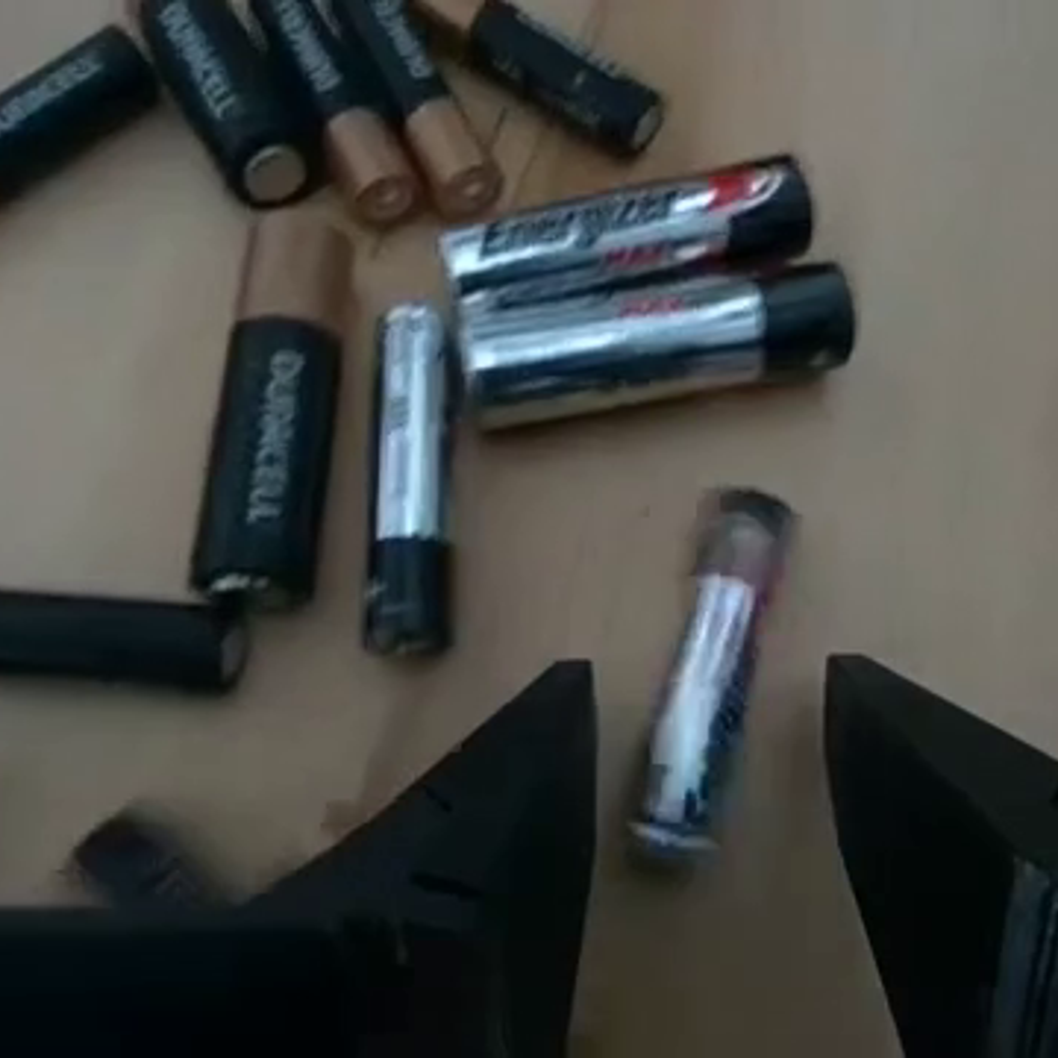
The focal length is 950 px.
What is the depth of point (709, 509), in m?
0.12
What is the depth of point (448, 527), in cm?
11.1
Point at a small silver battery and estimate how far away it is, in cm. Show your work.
Location: (709, 674)
Endpoints: (668, 858), (754, 489)
Apparent size = √((754 - 668)² + (858 - 489)²) = 379 px
True size ≈ 4.5 cm
Depth = focal length · true size / apparent size = 950 · 4.5 / 379 = 11.3 cm
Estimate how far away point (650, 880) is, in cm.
10.2
